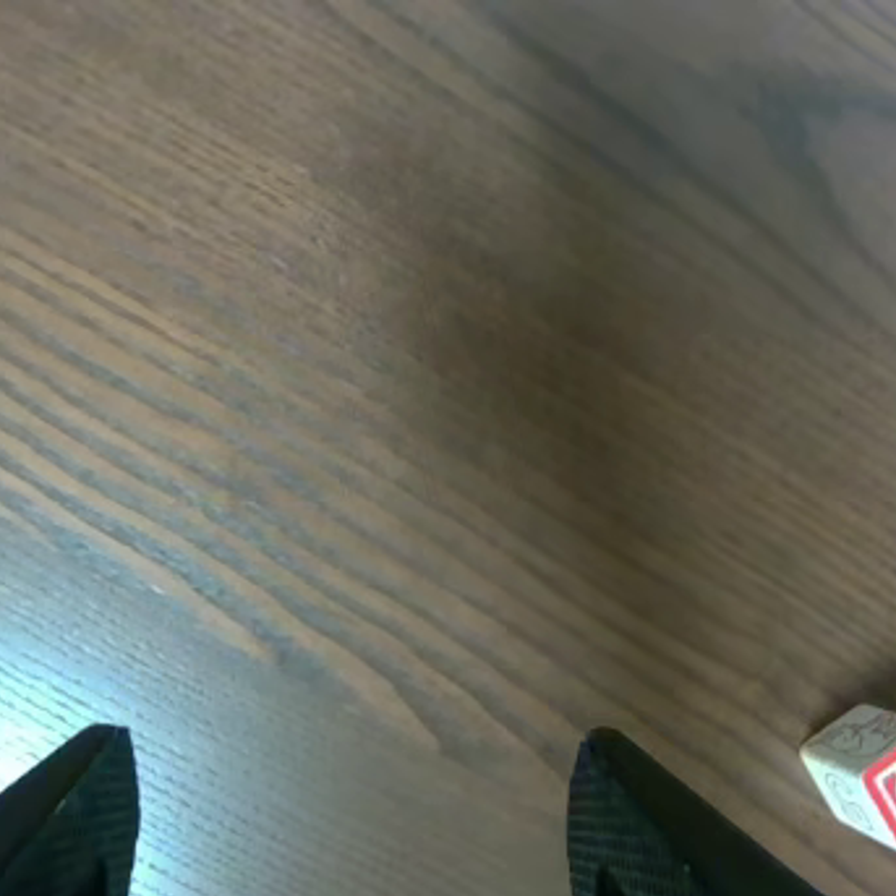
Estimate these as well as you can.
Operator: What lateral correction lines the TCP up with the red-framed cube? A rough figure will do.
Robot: right by 17cm
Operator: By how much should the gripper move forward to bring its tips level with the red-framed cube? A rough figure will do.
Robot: about 12cm
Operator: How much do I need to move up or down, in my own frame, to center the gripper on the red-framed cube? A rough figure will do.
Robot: down by 13cm
